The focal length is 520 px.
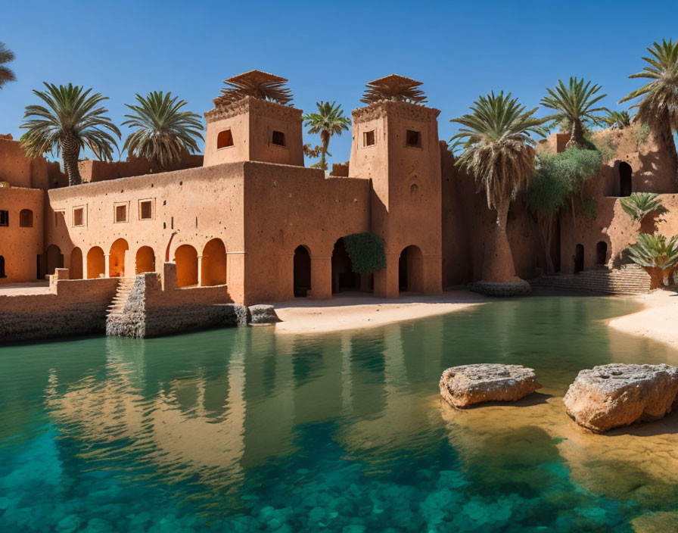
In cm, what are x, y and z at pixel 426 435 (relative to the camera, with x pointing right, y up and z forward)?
(135, -262, 802)

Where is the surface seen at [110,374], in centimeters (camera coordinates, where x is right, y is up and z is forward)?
(-570, -269, 1290)

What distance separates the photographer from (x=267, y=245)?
2264cm

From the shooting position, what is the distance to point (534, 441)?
7.54 m

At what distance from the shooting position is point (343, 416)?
360 inches

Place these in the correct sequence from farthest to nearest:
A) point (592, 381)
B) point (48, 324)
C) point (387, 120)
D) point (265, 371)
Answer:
point (387, 120) > point (48, 324) > point (265, 371) > point (592, 381)

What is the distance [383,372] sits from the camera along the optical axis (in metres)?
12.3

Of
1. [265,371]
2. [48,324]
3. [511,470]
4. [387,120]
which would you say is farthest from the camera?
[387,120]

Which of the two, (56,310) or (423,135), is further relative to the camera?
(423,135)

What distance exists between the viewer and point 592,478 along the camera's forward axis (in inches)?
252

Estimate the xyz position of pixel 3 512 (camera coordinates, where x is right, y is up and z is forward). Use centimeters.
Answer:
(-391, -287, 602)

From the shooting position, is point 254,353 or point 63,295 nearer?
point 254,353

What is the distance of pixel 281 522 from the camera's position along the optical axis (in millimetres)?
5648

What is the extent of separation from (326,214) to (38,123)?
18257 mm

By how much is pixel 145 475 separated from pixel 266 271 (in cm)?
1604

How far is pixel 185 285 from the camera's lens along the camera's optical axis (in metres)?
25.6

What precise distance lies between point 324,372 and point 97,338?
10.2m

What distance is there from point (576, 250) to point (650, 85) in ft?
34.5

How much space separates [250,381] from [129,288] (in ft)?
34.2

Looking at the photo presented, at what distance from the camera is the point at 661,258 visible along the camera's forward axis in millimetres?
24984

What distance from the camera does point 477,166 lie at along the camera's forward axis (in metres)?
28.1

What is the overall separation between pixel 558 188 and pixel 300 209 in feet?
56.7

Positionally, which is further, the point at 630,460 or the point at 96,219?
the point at 96,219
